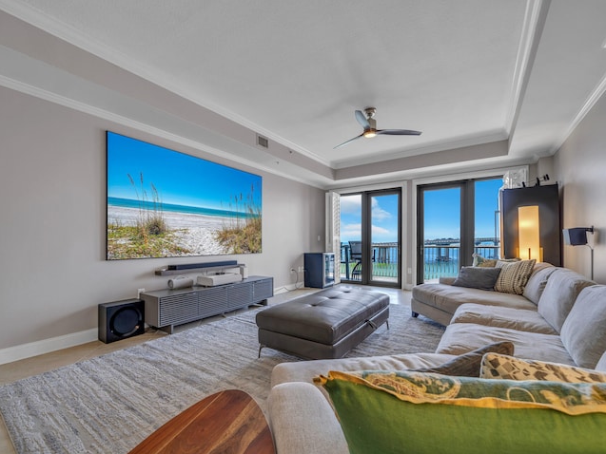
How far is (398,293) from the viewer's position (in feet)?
17.2

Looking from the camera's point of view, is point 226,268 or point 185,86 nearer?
point 185,86

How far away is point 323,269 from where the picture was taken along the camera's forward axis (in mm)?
5821

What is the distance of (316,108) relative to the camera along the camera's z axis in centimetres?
342

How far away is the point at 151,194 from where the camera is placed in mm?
3331

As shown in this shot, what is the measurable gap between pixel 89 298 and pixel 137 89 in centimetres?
217

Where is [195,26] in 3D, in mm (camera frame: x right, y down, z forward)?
(-842, -1576, 2141)

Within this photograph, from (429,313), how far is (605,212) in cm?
183

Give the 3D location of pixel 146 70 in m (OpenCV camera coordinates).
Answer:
(-1.51, -1.50, 2.63)

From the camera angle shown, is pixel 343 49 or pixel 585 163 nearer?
pixel 343 49

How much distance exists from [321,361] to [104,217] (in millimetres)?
2890

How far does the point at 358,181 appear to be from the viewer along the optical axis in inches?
240

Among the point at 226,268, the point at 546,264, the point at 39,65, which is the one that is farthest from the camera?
the point at 226,268

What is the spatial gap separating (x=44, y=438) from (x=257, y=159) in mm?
3793

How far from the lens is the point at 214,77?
9.12 ft

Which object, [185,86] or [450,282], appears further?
[450,282]

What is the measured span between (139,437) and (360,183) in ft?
18.5

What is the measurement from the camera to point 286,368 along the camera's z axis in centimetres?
122

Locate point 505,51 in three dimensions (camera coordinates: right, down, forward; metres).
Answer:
(1.77, -1.54, 2.40)

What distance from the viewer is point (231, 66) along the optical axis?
261 centimetres

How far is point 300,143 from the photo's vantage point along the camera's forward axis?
4668 mm

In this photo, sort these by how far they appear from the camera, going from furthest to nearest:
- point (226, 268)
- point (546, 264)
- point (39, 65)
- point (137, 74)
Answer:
point (226, 268), point (546, 264), point (137, 74), point (39, 65)

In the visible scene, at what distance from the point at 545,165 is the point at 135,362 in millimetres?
5850
